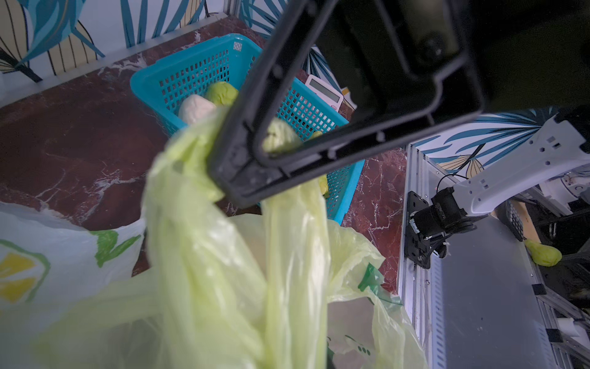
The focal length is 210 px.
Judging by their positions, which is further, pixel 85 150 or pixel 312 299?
pixel 85 150

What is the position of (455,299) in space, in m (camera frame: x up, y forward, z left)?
(-0.259, 0.491, -0.383)

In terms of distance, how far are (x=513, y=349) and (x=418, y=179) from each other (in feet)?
1.44

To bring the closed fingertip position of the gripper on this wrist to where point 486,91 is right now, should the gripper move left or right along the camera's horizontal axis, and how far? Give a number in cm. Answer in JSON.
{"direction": "right", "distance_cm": 5.8}

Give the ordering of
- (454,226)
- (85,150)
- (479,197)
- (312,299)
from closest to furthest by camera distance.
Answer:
(312,299) → (85,150) → (479,197) → (454,226)

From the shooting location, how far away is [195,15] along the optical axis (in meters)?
0.57

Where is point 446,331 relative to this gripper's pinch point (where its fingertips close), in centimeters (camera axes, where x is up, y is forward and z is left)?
(-24.5, 34.5, -32.5)

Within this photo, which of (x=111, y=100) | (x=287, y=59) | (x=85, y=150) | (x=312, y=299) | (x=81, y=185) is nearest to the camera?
(x=287, y=59)

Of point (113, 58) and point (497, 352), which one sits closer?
point (113, 58)

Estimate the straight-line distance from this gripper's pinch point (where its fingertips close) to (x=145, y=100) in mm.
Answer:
305

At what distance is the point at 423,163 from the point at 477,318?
0.43m

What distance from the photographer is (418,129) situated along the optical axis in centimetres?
6.3

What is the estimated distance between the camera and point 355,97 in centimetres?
8.0

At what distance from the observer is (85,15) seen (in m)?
0.35

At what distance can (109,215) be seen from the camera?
28.7cm

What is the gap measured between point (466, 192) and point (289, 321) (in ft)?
1.59

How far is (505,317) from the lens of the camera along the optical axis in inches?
21.13

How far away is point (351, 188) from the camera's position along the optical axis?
0.36 m

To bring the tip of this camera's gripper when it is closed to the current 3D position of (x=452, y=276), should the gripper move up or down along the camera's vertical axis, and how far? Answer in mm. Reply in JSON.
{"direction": "down", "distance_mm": 171}

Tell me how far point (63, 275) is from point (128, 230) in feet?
0.20

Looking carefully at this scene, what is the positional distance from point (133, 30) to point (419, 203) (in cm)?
80.0

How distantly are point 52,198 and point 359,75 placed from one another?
395 mm

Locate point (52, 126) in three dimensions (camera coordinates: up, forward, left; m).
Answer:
(0.079, 0.305, 0.359)

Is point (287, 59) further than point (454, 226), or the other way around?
point (454, 226)

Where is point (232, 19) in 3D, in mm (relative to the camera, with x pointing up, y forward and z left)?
(476, 641, 193)

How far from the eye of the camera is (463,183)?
0.43 meters

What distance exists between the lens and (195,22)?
0.57 m
